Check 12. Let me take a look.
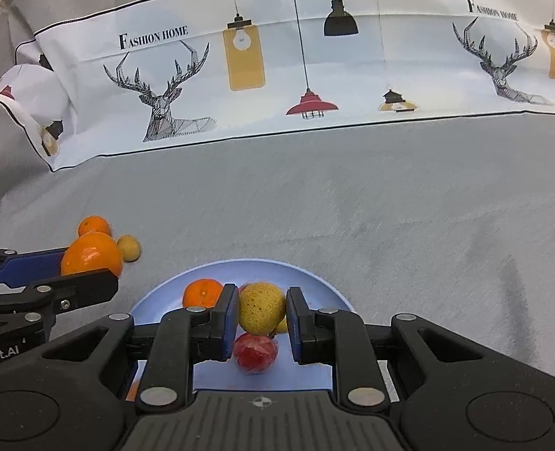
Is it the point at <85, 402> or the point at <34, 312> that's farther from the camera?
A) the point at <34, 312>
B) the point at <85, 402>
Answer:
A
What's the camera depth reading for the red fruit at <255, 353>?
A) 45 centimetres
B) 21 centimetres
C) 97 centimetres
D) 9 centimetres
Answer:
B
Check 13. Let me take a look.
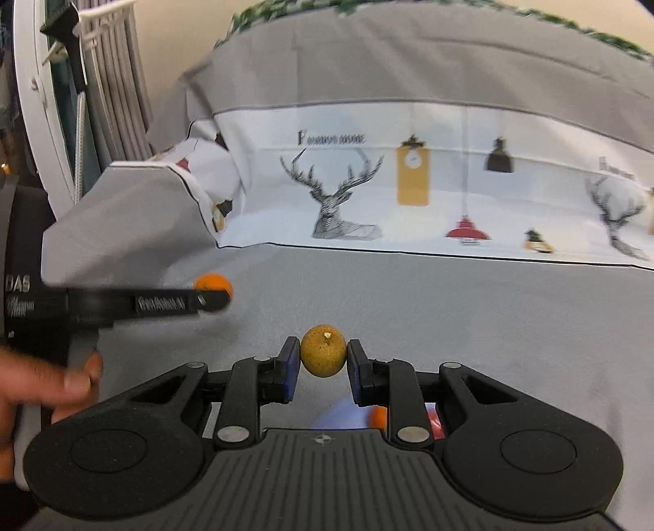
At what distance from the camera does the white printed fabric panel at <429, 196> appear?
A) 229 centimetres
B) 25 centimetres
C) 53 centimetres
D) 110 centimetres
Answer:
C
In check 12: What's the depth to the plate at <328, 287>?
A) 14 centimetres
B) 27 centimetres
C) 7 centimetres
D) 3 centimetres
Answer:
B
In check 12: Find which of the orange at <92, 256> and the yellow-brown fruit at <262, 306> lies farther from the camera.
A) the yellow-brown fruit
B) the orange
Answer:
B
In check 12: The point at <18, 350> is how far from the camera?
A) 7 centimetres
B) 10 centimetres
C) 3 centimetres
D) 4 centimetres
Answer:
B
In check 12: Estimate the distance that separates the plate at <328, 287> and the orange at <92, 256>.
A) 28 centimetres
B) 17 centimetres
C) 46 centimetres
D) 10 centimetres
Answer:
B
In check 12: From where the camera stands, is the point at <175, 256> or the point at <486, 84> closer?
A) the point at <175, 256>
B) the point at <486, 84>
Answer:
A
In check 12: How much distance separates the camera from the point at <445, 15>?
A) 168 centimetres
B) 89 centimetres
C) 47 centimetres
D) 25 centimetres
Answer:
C
